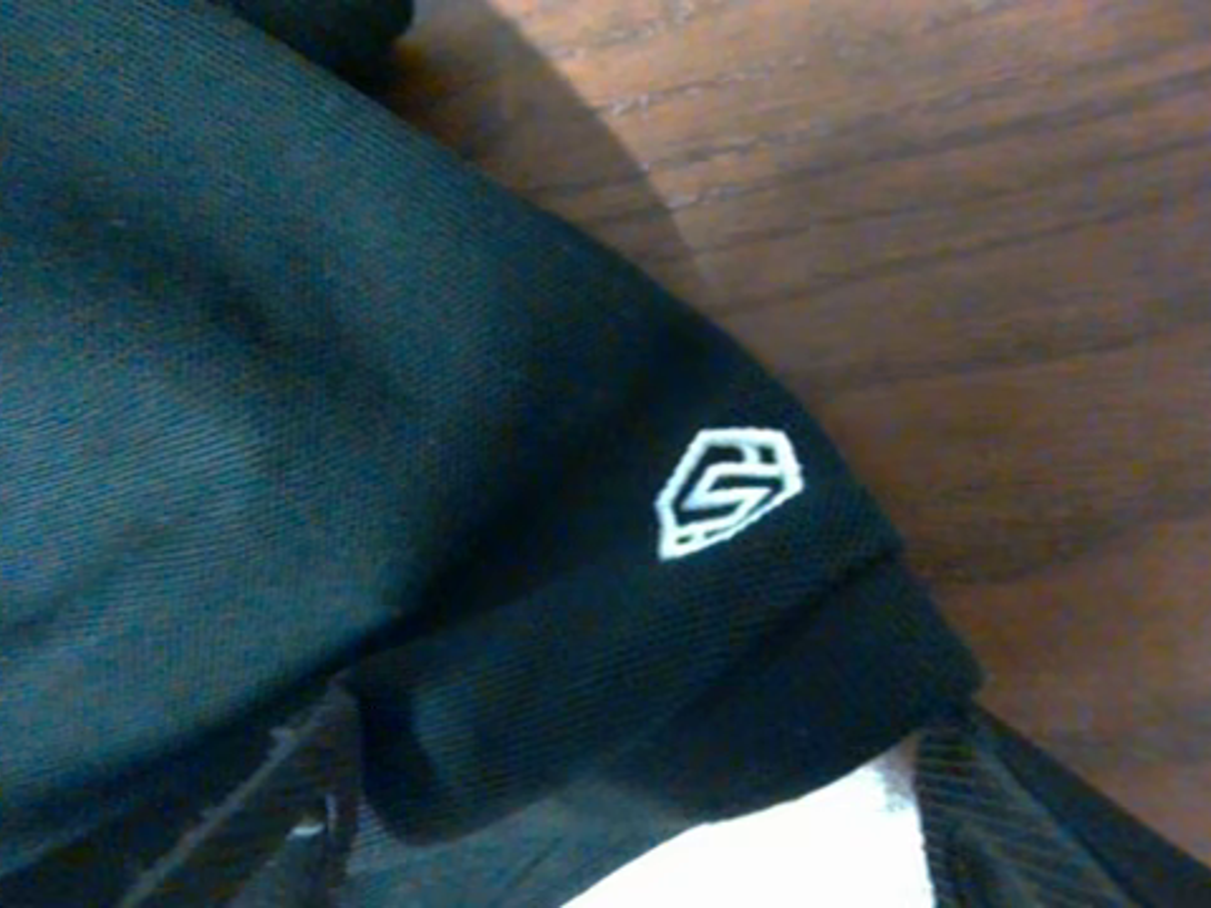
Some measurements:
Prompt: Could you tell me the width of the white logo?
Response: 1.7 cm.

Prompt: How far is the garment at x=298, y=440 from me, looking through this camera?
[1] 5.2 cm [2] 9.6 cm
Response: 2

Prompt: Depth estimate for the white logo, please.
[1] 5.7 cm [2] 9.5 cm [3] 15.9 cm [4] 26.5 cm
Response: 2

